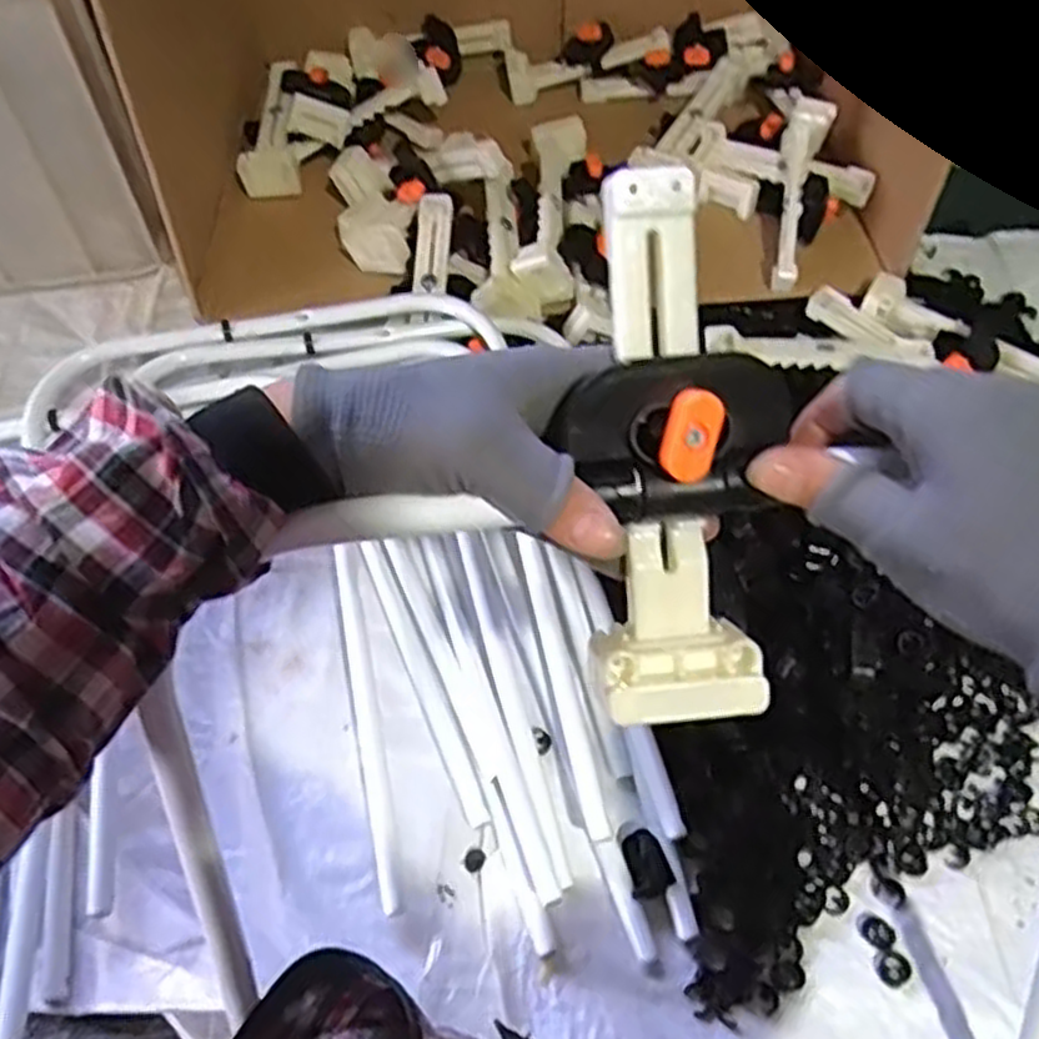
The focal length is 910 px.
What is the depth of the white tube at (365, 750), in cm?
65.1
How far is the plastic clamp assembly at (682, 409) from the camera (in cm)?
32.4
